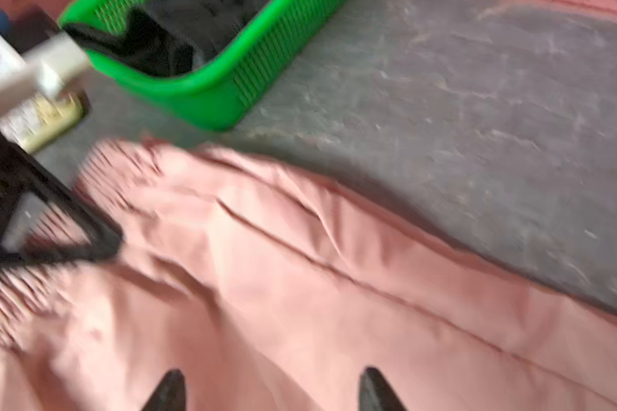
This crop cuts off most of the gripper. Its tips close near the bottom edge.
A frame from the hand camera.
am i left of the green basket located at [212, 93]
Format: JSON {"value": false}
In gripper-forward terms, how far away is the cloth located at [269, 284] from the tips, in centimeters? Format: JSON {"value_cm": 13.0}
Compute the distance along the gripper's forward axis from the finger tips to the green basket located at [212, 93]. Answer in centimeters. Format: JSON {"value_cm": 30.3}
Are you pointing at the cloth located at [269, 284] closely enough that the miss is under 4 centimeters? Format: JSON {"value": false}
